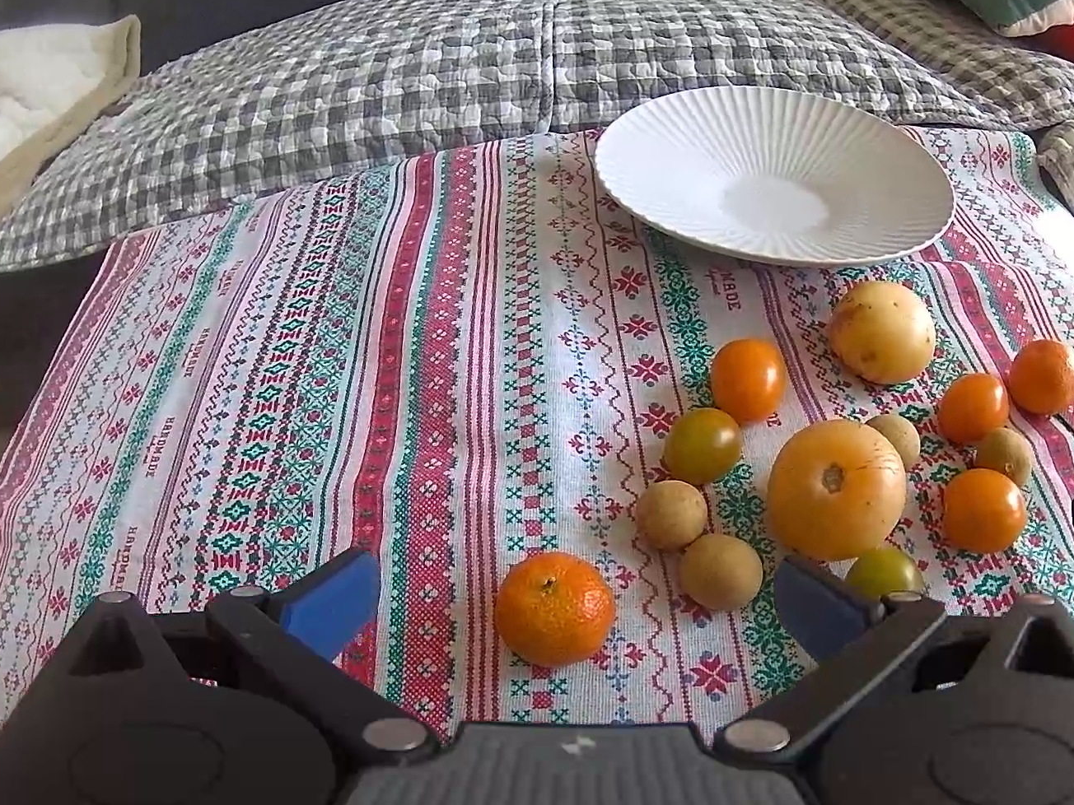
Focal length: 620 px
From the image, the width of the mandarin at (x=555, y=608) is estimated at 37 millimetres.
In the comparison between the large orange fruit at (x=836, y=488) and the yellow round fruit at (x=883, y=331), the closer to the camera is the large orange fruit.
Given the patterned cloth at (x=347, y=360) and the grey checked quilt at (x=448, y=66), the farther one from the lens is the grey checked quilt.
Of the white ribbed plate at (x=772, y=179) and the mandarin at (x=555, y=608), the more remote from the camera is the white ribbed plate.
